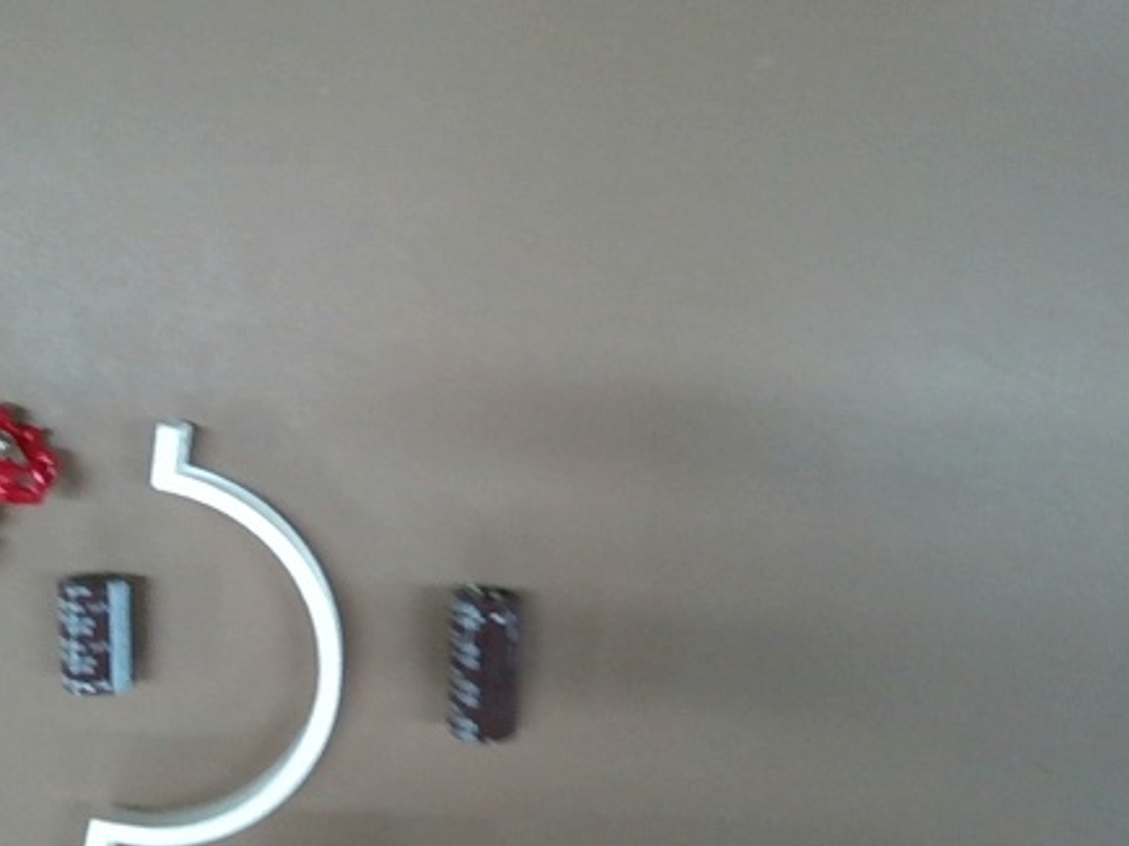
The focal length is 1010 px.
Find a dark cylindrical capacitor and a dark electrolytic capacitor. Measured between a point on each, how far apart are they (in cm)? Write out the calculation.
Dark cylindrical capacitor: at (94, 600), depth ~ 40.5 cm
Dark electrolytic capacitor: at (481, 611), depth ~ 41.3 cm
Gap in the image plane ~ 15.6 cm
Depth gap = 41.3 - 40.5 = 0.8 cm
Distance = sqrt(gap in the image plane**2 + depth gap**2) = sqrt(15.6**2 + 0.8**2) = 15.6 cm
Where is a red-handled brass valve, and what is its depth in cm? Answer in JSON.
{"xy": [3, 463], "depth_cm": 38.4}
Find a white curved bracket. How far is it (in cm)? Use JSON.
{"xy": [164, 831], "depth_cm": 42.9}
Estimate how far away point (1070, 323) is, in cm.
42.2
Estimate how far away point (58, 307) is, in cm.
41.2
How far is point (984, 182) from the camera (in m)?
0.411
